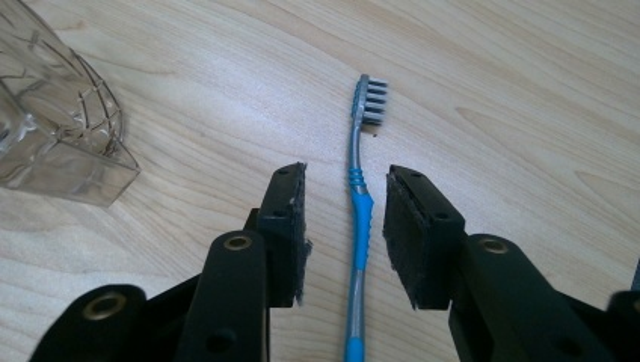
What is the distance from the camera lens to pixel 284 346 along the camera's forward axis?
0.158 m

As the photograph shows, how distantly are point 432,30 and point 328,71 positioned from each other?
2.83 inches

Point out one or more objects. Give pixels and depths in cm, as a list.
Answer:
- toothbrush [361, 219]: 16.3 cm

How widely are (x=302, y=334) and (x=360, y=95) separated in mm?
127

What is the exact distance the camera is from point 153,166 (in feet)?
0.576

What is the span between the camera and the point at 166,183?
17.4 cm

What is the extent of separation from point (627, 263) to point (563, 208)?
0.042m

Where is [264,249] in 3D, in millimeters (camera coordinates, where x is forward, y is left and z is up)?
(70, 12, -15)

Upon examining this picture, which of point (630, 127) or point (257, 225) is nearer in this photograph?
point (257, 225)

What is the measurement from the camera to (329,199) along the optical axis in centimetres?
17.5

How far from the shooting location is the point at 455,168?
18.3 cm

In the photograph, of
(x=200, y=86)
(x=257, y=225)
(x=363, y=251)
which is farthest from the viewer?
(x=200, y=86)

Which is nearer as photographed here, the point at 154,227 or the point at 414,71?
the point at 154,227

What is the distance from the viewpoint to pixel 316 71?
0.633 ft

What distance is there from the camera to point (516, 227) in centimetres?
17.7

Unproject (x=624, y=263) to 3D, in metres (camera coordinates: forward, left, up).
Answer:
(0.175, -0.163, -0.044)

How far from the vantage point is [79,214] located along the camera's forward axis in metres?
0.168

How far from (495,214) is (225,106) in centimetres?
16.1
